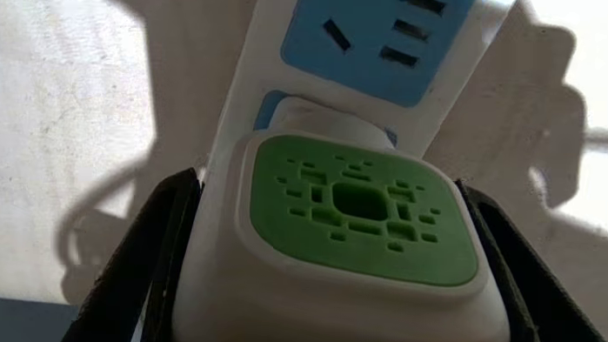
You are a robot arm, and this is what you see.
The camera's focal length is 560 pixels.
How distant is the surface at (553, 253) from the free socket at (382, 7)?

11.5 cm

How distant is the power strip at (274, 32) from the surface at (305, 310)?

7.6 cm

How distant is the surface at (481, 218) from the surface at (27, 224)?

18.2 cm

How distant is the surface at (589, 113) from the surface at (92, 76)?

14.6 cm

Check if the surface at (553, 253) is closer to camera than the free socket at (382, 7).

no

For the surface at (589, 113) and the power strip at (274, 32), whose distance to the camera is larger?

the surface at (589, 113)

